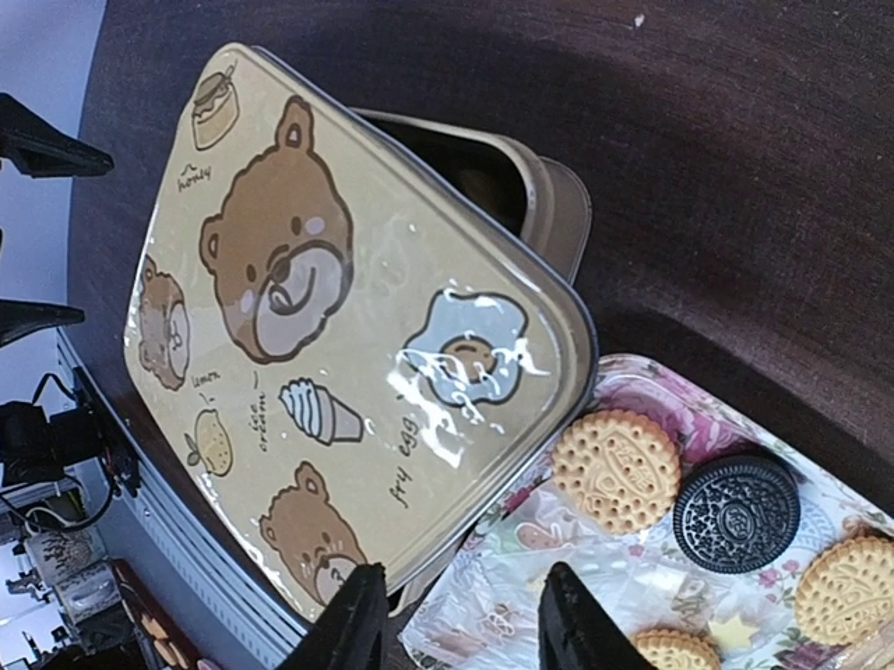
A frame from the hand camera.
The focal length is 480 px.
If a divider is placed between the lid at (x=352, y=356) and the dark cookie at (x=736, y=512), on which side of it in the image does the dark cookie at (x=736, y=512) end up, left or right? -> Right
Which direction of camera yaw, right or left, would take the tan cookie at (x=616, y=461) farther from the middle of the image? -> Left
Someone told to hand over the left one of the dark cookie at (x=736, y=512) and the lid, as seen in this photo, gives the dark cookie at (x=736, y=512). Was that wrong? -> Yes
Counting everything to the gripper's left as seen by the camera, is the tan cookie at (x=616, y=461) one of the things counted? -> No
